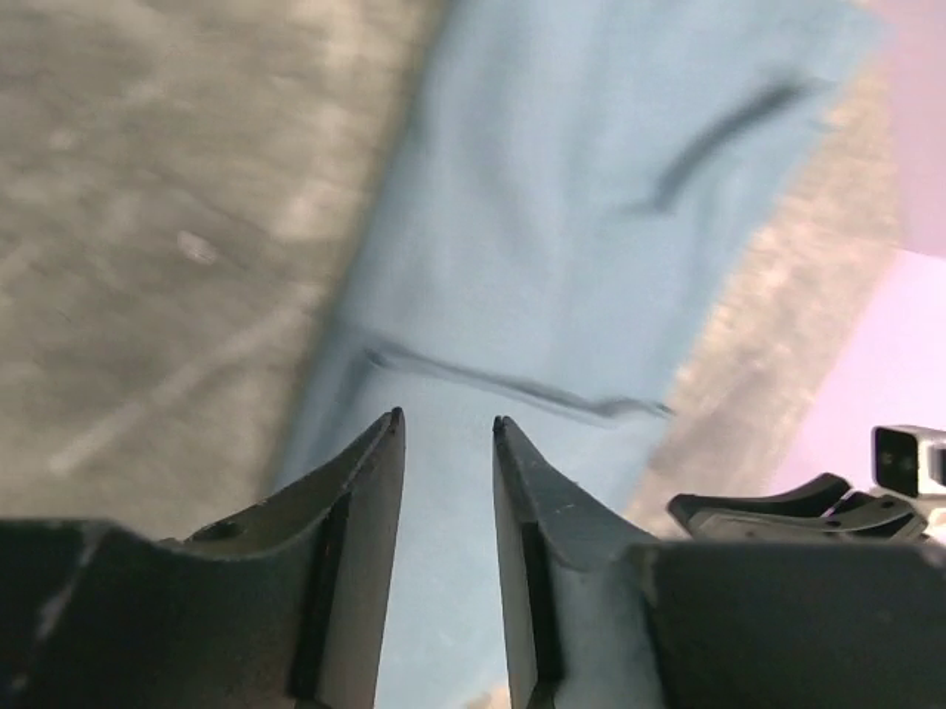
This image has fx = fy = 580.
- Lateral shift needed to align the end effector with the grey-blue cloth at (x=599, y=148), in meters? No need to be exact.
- right: 0.06 m
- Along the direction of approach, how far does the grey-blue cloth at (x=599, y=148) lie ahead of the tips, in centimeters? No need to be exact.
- roughly 14 cm
